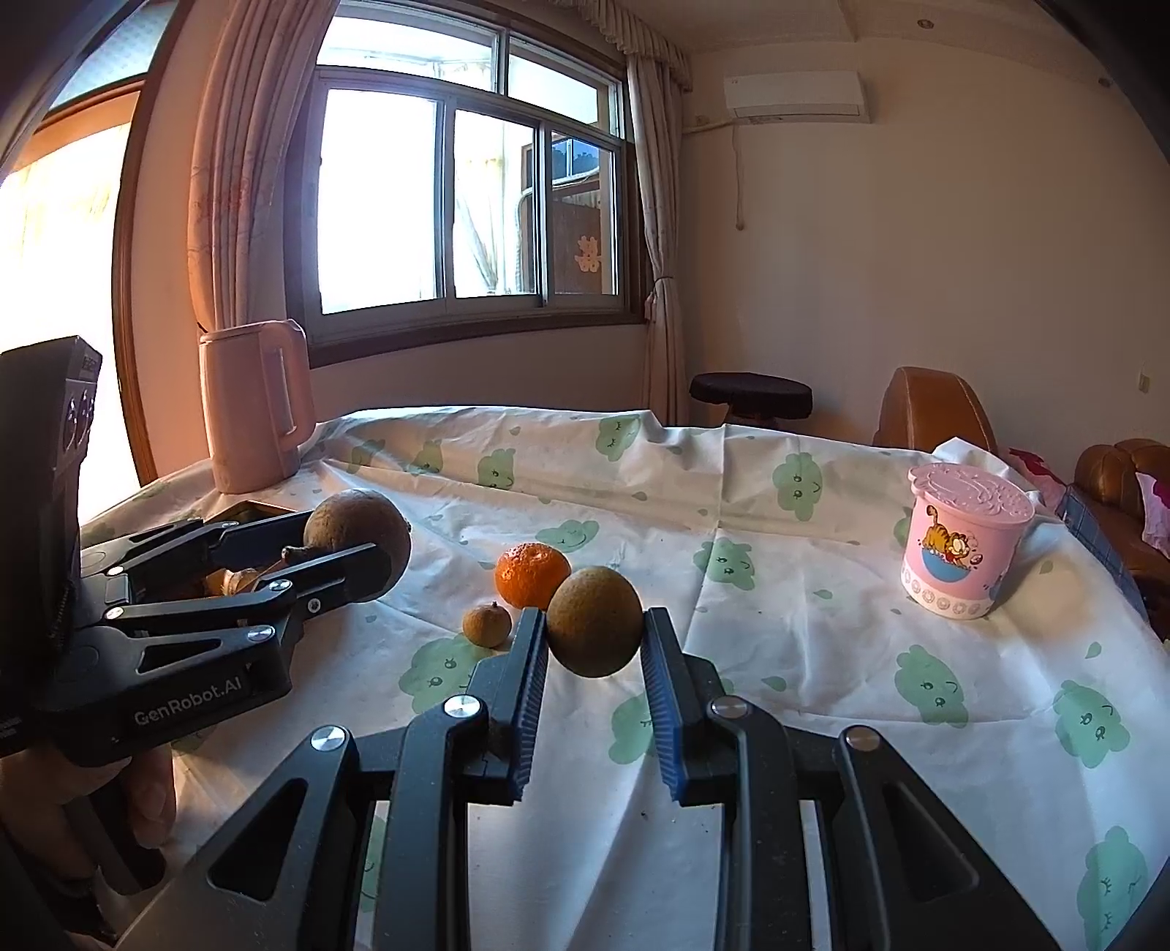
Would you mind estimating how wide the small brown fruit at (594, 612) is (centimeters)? 2.4cm.
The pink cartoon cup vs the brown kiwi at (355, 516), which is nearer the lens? The brown kiwi.
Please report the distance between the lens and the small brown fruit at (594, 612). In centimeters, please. 10.8cm.
